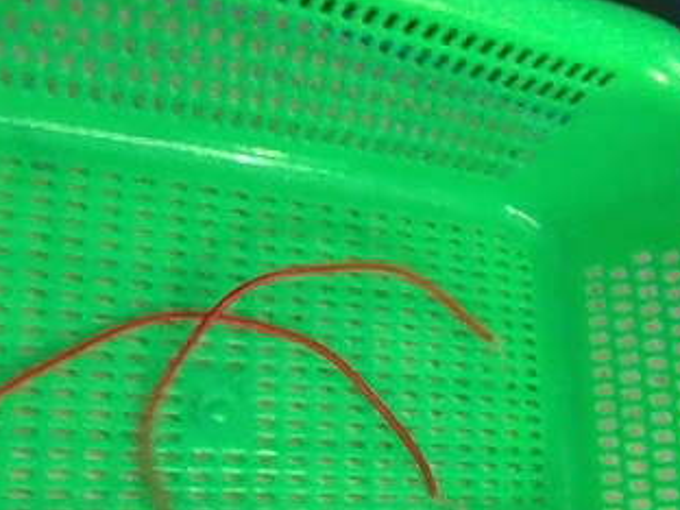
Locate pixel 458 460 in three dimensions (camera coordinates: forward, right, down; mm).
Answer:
(326, 46, 81)

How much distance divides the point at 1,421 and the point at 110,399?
3.5 centimetres

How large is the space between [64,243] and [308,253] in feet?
0.296

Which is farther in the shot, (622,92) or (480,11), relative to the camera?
(622,92)

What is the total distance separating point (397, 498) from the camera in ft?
1.021

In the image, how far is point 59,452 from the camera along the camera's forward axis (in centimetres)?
27.0

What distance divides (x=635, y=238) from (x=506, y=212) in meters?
0.056

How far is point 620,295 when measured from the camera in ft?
1.125

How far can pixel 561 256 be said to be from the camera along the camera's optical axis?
1.189ft

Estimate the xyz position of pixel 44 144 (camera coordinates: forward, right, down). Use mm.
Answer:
(297, -102, -38)

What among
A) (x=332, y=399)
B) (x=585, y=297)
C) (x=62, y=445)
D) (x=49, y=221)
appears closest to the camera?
(x=62, y=445)

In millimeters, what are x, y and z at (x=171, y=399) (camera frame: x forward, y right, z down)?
(289, -58, 50)

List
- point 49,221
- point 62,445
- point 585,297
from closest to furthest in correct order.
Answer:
point 62,445 → point 49,221 → point 585,297

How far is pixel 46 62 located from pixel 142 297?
8.3cm

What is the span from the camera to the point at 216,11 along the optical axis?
27.1 centimetres

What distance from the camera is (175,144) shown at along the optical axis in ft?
1.030

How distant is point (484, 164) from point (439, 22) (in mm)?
85

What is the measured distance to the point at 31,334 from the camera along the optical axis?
27.8 cm

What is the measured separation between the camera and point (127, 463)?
0.276m

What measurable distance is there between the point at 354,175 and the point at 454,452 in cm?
11.6

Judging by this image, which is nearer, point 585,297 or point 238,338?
point 238,338

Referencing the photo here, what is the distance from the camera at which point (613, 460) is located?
330mm
